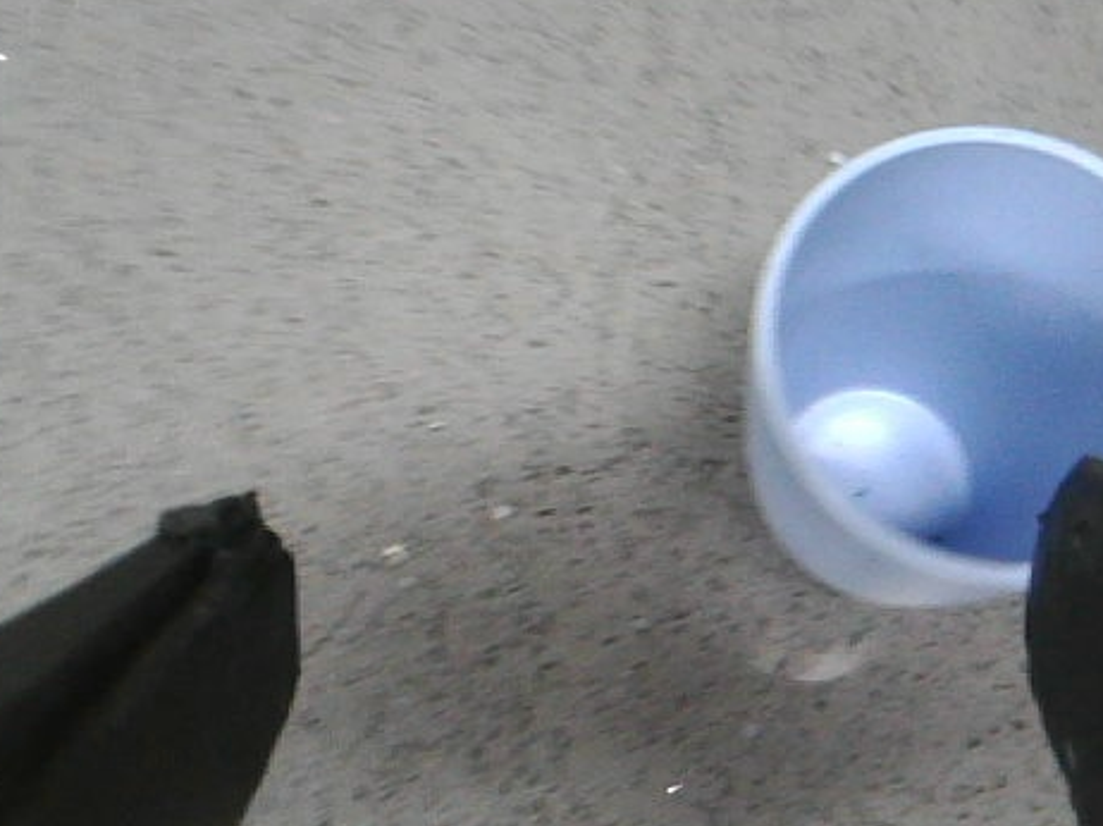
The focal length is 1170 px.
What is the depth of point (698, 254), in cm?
31.1
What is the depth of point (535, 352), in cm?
30.0
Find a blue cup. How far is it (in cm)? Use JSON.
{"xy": [984, 304], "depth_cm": 24.7}
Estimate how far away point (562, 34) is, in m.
0.34
